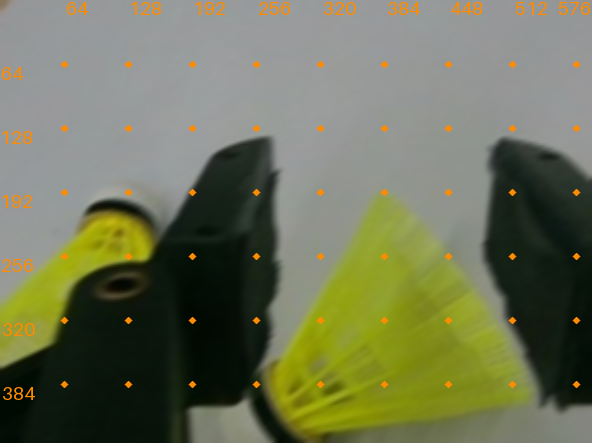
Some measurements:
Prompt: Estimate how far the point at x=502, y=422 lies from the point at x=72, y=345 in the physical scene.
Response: 132 millimetres.

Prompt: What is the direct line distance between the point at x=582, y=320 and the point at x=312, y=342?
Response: 89 millimetres.

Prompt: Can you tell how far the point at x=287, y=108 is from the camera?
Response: 238 millimetres.

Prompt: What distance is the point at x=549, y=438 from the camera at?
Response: 156 millimetres.

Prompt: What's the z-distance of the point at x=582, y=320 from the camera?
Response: 78 millimetres.

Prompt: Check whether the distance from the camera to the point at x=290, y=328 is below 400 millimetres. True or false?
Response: True.

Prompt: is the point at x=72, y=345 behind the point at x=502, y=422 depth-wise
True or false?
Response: False.

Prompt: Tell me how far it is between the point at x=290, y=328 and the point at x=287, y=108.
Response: 90 millimetres.

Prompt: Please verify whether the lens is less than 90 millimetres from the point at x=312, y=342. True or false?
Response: False.

